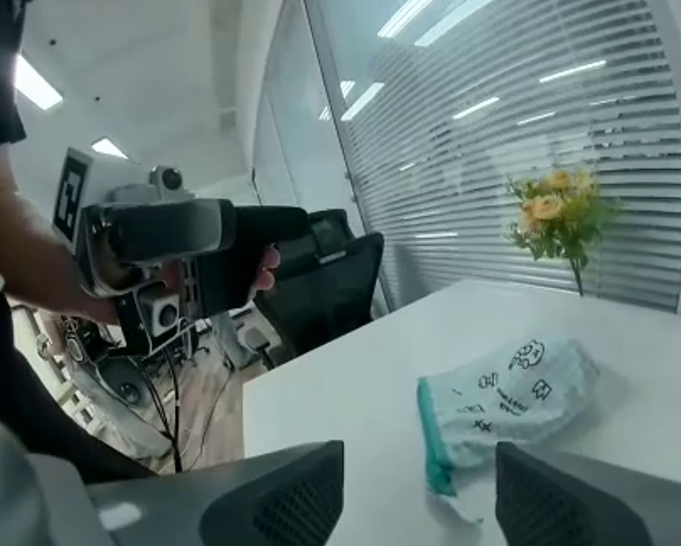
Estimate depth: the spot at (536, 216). Its depth is about 30.2 centimetres.
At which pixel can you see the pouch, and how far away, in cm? (518, 390), 18.6 centimetres
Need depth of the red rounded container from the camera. No red rounded container in view, so I can't say.
